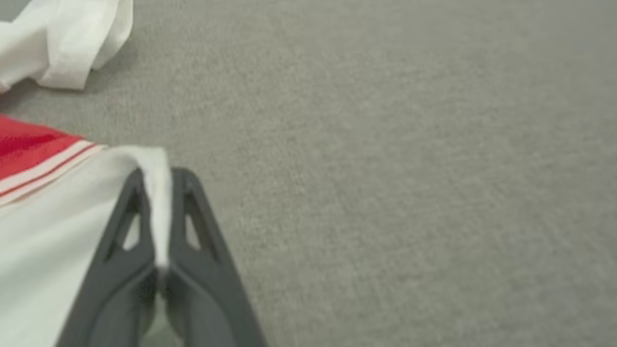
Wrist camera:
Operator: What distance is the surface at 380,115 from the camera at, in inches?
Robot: 8.6 inches, roughly.
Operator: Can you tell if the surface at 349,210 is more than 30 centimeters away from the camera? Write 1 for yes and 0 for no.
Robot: 0
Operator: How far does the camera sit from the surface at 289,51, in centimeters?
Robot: Approximately 25.4 centimeters.
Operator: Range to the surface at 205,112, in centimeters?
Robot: It's roughly 21.8 centimeters from the lens.
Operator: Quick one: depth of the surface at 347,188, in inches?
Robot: Estimated at 7.5 inches.
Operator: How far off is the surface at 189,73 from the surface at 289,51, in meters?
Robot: Approximately 0.050 meters.
